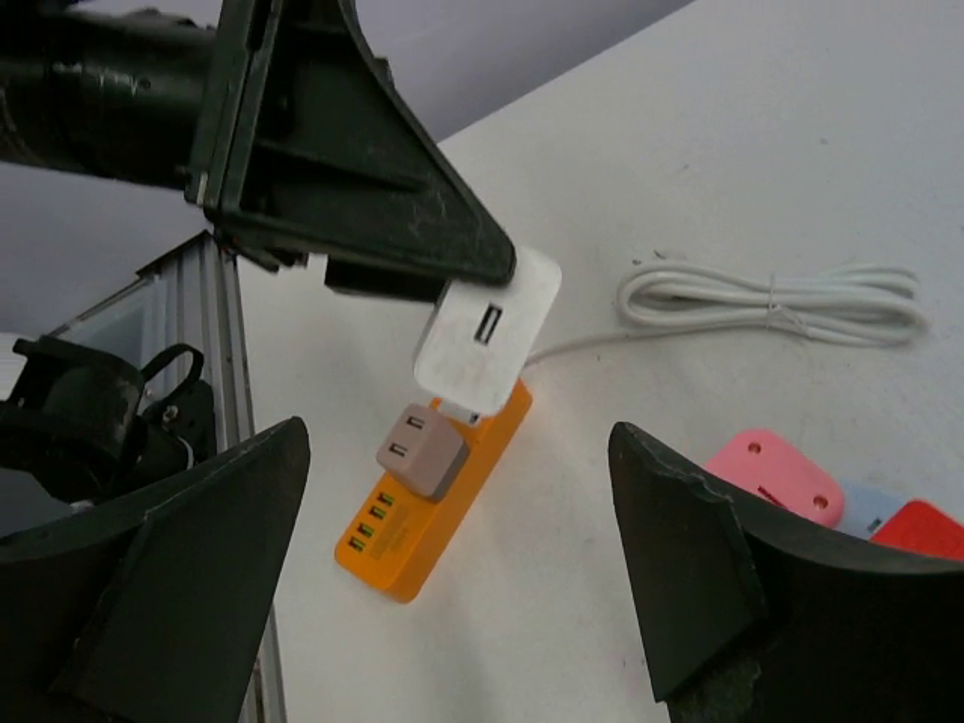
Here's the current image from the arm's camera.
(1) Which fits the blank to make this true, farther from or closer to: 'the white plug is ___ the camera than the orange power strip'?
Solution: Closer to.
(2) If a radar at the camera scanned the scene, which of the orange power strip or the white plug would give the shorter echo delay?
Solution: The white plug.
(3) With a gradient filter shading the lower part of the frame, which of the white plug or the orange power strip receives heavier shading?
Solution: The orange power strip.
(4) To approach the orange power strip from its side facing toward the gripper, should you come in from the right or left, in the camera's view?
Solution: Right.
